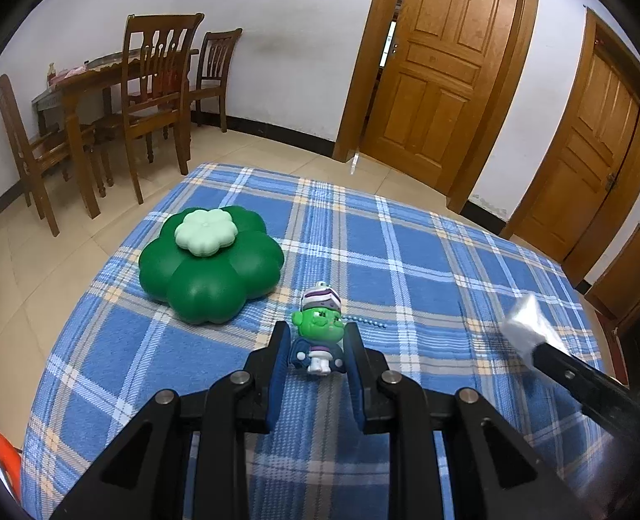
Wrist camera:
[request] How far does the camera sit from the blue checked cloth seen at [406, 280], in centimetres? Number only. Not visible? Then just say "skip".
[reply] 19.4
